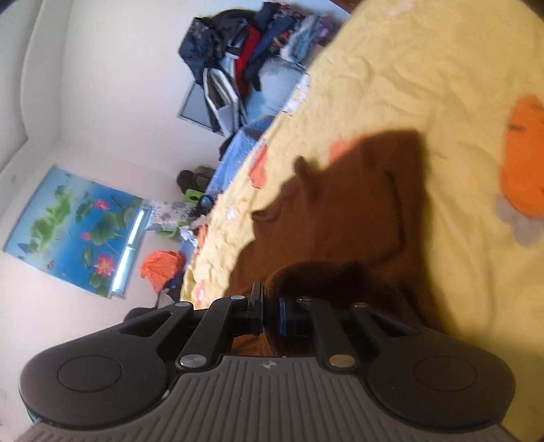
Tell me if the spot at pixel <87, 173> is nearer to the camera than 1 m.
(a) No
(b) Yes
Answer: (a) No
Give me the depth of the spot at pixel <208, 179>.
(a) 5.21 m
(b) 2.85 m
Answer: (b) 2.85 m
In terms of distance from the camera, does the spot at pixel <119, 184> exceed the spot at pixel <105, 308>?
(a) Yes
(b) No
Answer: (a) Yes
Give me the range from the camera to the spot at pixel <104, 196>.
(a) 2.45 m
(b) 4.57 m
Answer: (a) 2.45 m
Determine whether the spot at pixel <461, 328> is located at a distance greater than 0.2 m from the camera.
(a) No
(b) Yes
Answer: (a) No
Along the viewing direction, how far away is the spot at pixel <97, 405>?
(a) 0.03 m
(b) 0.05 m
Answer: (a) 0.03 m
How much is the distance from the spot at pixel <208, 179> to the spot at pixel <97, 405>?
(a) 1.07 m
(b) 2.96 m
(c) 4.92 m
(d) 1.78 m
Answer: (b) 2.96 m
